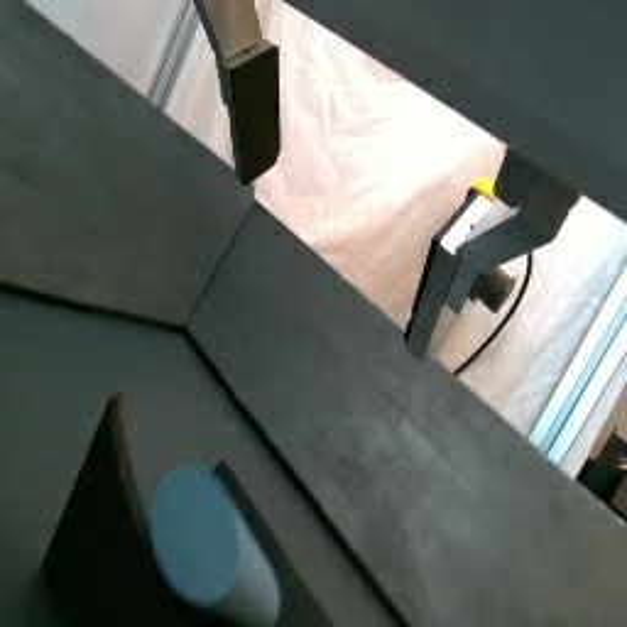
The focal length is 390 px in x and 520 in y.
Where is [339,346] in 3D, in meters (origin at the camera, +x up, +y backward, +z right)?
(-0.027, -0.461, 0.040)

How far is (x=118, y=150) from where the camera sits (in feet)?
1.37

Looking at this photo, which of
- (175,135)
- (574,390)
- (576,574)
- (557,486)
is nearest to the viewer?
(576,574)

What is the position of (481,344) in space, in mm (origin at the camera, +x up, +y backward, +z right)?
(-29, -532, 244)

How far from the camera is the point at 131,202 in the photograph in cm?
42.4

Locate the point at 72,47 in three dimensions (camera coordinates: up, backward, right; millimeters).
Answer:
(205, -386, -238)

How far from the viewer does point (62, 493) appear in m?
0.21

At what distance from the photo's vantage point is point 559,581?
32.5 cm

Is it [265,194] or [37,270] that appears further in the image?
[265,194]

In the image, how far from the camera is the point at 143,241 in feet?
1.42

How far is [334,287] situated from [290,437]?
0.18m

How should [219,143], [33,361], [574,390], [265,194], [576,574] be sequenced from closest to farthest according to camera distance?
[33,361] → [576,574] → [574,390] → [265,194] → [219,143]

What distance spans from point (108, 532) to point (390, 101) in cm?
63.1

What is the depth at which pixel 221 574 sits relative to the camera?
0.436 feet

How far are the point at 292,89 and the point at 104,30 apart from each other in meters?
0.45

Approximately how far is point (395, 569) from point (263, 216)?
16.34 inches

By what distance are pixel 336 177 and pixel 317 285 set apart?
212 mm

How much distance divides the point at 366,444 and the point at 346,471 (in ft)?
0.10

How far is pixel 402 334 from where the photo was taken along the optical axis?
1.555ft

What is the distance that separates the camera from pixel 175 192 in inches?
18.97

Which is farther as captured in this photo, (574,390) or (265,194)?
(265,194)

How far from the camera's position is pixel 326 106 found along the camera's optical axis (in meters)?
0.71

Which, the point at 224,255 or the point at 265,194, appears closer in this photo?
the point at 224,255
